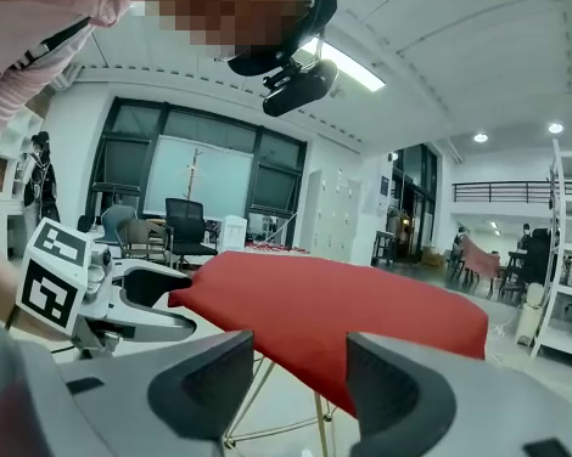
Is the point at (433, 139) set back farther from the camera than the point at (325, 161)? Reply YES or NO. NO
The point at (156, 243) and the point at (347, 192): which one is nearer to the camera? point at (156, 243)
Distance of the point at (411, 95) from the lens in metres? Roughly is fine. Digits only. 2.0
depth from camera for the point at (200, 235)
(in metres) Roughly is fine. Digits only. 2.4
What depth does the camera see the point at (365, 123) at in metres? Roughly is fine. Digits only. 3.0
